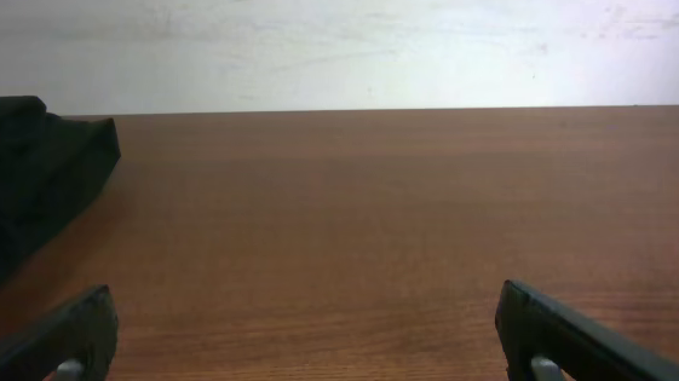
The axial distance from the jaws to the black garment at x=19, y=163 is 21.8 cm.
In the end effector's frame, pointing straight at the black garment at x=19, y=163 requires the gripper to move down.
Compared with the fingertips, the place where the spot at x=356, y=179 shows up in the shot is higher.
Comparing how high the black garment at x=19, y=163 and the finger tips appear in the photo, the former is higher.
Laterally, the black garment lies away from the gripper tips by 24.0 cm to the left.
